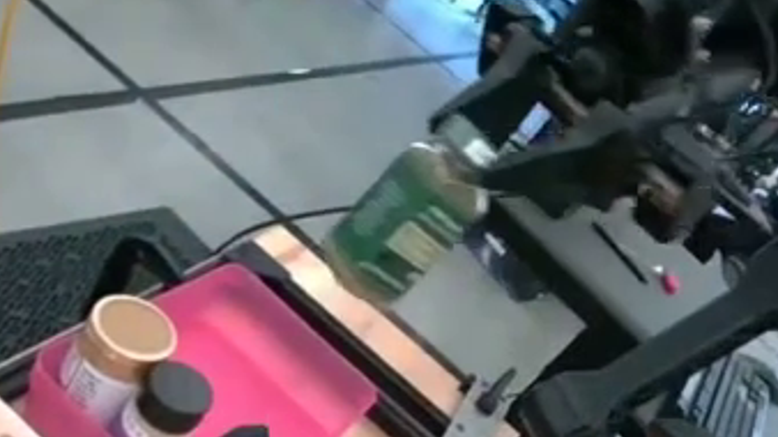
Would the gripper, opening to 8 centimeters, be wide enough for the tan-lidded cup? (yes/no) Yes.
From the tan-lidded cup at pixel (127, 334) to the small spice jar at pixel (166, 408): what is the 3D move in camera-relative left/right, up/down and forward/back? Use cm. 3.3 centimeters right, 4.5 centimeters down, 2.4 centimeters back.
